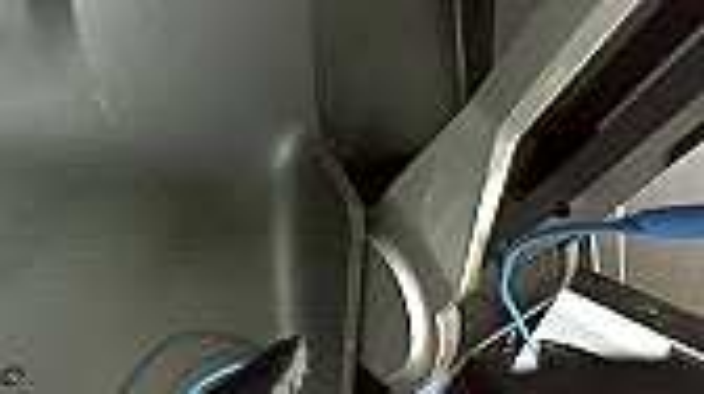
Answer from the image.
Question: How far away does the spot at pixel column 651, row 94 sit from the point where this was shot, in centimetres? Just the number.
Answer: 13.9

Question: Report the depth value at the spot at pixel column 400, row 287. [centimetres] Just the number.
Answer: 22.0

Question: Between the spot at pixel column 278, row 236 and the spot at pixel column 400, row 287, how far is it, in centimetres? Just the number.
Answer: 8.2

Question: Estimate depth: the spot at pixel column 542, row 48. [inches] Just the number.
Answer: 6.3

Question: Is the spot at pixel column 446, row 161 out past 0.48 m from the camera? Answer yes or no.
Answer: No

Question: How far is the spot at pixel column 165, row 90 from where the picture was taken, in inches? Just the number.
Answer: 7.4

